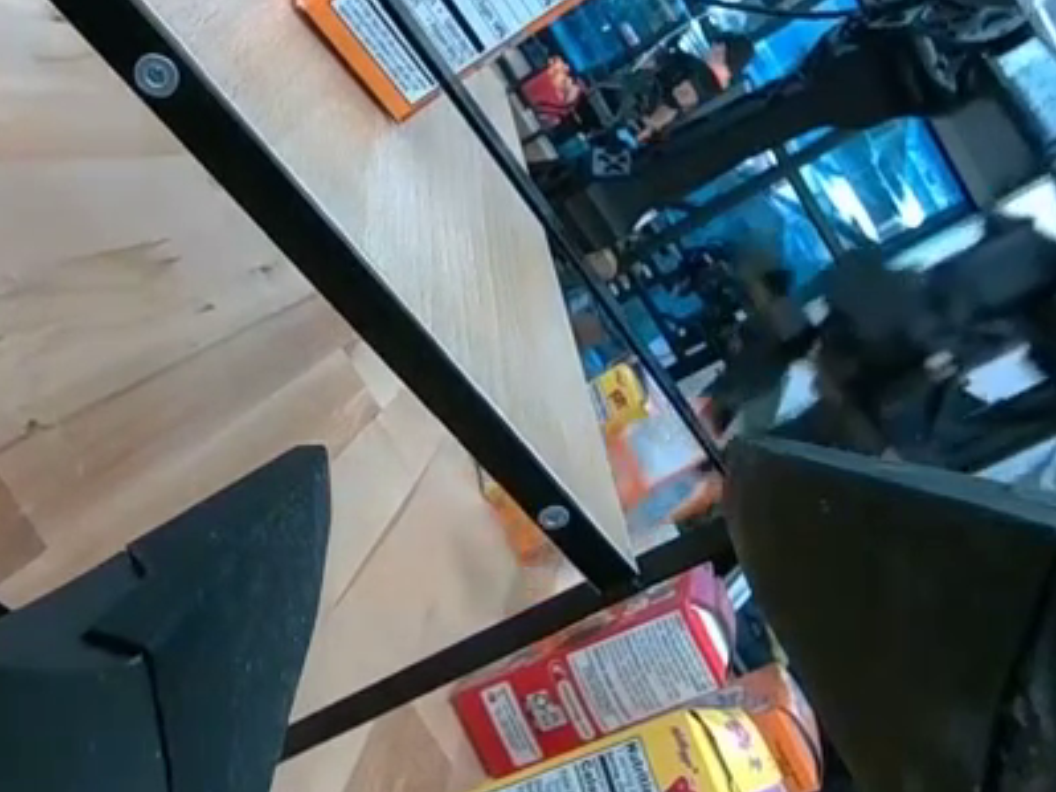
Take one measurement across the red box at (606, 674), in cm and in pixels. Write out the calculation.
Real span: about 13.0 cm
Endpoints: (470, 736), (733, 617)
Apparent span = sqrt((733 - 470)^2 + (736 - 617)^2) = 289 px
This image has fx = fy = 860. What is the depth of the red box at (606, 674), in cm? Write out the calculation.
Depth = focal length * real span / apparent span = 860 * 13.0 / 289 = 38.7 cm
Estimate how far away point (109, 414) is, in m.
0.31
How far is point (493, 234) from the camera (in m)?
0.27
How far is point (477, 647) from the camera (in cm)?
24.2
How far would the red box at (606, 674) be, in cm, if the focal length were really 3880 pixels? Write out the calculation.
Depth = focal length * real span / apparent span = 3880 * 13.0 / 289 = 174.5 cm
